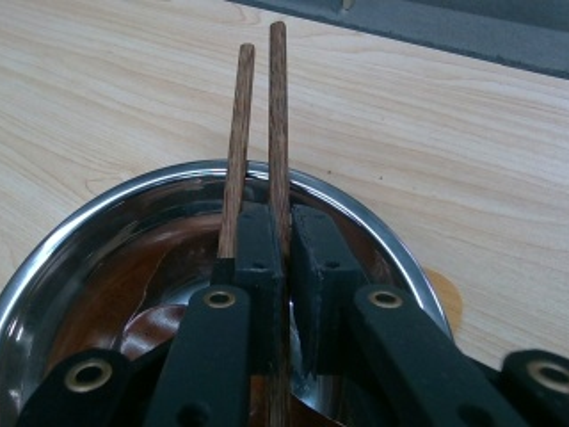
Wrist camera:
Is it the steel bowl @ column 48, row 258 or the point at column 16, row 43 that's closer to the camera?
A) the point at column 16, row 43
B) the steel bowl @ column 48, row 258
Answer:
B)
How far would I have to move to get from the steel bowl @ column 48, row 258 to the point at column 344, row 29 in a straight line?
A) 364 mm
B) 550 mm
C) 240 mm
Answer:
C)
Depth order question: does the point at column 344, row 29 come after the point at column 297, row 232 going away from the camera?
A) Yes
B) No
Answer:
A)
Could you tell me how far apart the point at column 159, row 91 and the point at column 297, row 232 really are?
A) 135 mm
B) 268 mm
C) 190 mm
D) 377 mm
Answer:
C)
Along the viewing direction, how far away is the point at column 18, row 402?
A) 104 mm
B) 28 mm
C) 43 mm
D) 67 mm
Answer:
A)
